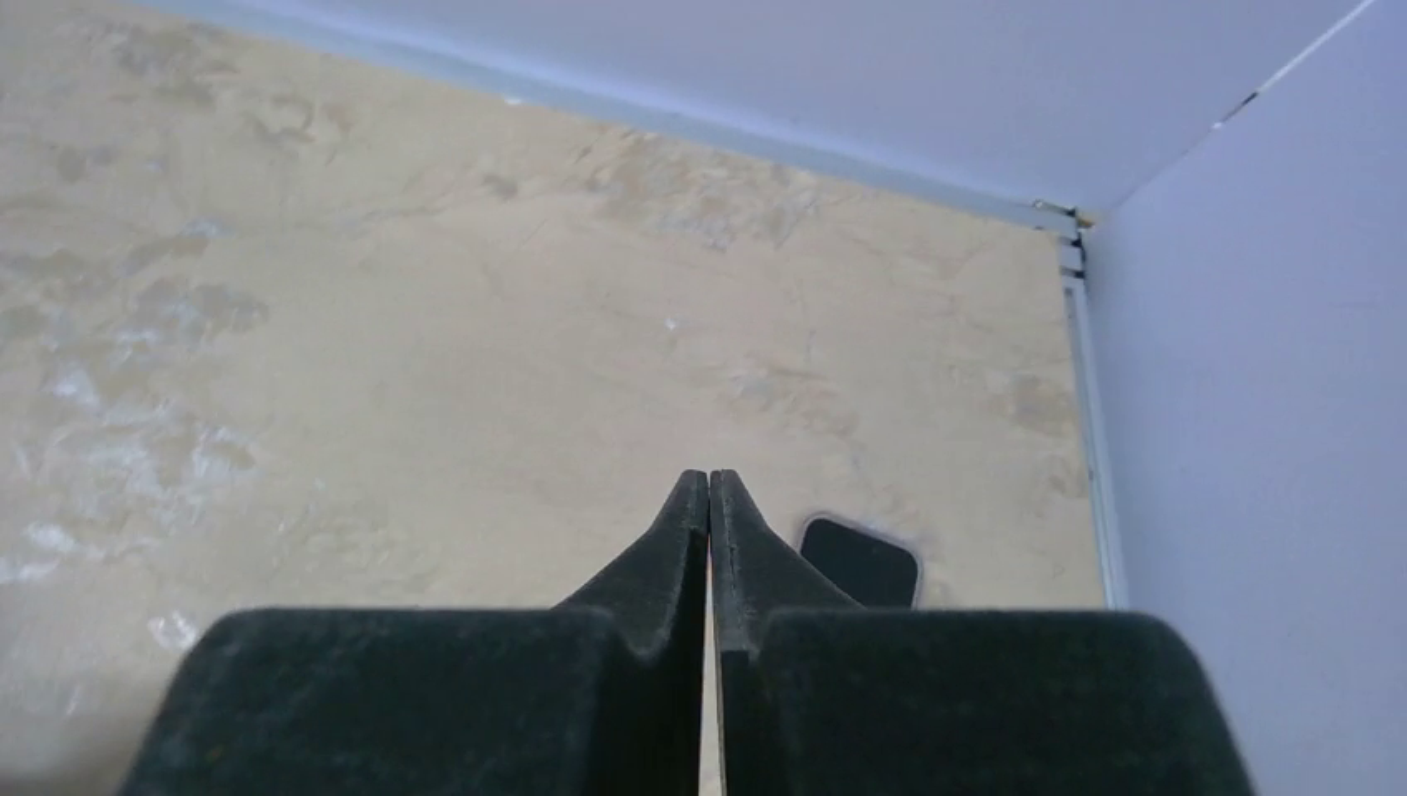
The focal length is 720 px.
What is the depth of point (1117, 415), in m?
0.517
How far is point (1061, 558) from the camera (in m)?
0.448
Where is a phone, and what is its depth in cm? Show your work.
Pixel: (866, 564)
Edges: (802, 538), (918, 592)
Size in the image = sqrt((918 - 802)**2 + (592 - 538)**2) = 128 px
Real size ~ 7.3 cm
Depth = focal length * real size / size in the image = 720 * 7.3 / 128 = 41.1 cm
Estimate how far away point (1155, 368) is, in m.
0.505
